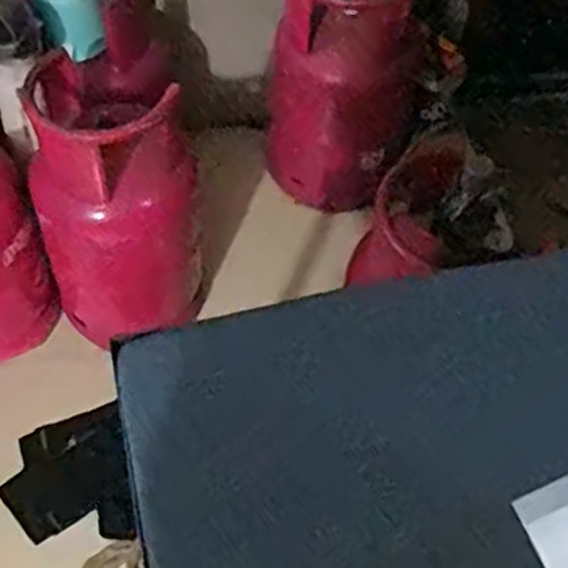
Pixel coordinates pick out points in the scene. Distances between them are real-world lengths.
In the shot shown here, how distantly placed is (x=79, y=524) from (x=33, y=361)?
0.338 metres

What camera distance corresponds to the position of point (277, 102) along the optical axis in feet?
5.781

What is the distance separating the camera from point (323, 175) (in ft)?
6.122

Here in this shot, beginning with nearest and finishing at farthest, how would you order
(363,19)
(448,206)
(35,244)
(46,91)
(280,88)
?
(448,206), (46,91), (35,244), (363,19), (280,88)

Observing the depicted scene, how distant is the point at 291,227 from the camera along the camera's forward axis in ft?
6.404

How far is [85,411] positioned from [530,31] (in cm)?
123.0

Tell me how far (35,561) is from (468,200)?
97.2cm

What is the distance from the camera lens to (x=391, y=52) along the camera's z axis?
66.33 inches

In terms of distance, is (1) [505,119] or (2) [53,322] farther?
(1) [505,119]

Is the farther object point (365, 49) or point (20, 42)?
point (365, 49)

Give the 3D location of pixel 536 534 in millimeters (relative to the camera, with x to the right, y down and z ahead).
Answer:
(84, 84, 294)

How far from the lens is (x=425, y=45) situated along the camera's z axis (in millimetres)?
1725

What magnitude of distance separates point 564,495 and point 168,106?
1.019m

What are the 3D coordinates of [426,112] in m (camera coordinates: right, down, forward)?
(0.319, -0.386, 1.810)

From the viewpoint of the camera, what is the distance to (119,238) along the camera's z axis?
1376mm

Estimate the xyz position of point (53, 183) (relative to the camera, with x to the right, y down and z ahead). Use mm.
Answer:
(-379, -164, 1275)

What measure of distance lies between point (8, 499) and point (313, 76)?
102.7 cm

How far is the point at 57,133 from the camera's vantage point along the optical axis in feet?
3.882

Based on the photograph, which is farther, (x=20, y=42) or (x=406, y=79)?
(x=406, y=79)

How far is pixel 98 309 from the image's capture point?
59.88 inches

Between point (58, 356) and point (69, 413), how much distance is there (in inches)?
4.68

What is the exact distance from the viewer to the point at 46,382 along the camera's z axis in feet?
5.220

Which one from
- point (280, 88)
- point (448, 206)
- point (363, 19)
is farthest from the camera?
point (280, 88)
